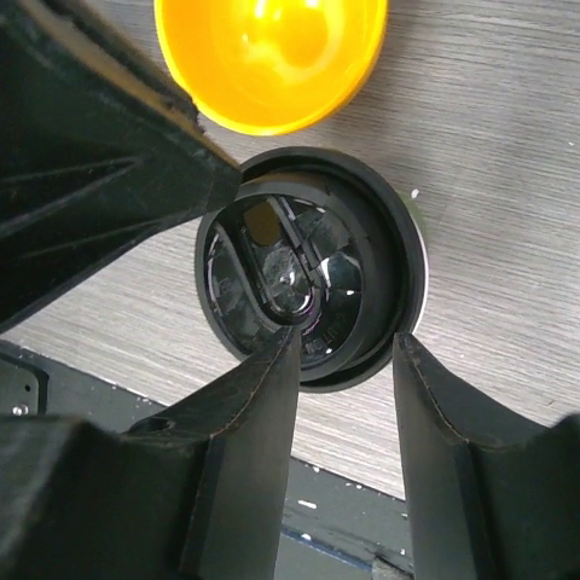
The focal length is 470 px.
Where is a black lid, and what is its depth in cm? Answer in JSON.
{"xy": [315, 250], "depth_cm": 15.1}
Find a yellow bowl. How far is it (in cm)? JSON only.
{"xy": [267, 67], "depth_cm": 24.6}
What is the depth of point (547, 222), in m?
0.246
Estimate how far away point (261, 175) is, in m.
0.167
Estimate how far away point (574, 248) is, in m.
0.245
